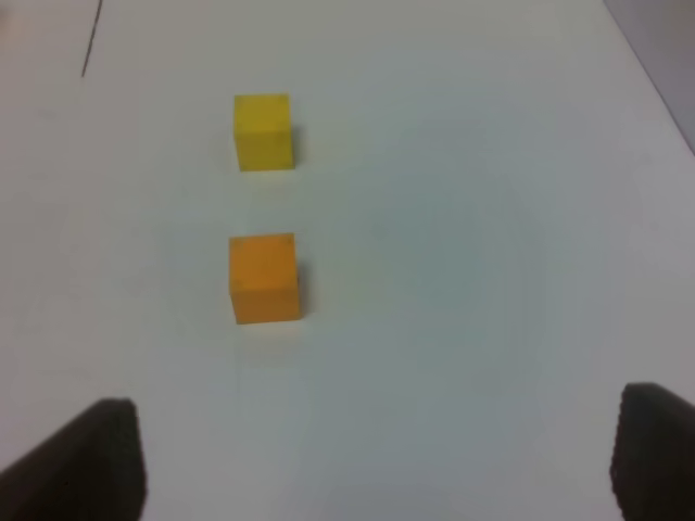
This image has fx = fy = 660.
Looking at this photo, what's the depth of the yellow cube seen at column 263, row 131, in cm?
46.1 centimeters

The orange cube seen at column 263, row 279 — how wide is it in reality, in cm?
4.0 centimeters

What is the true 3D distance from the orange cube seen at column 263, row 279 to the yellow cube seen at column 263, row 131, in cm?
12.8 centimeters

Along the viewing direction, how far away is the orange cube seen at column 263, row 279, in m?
0.383 meters

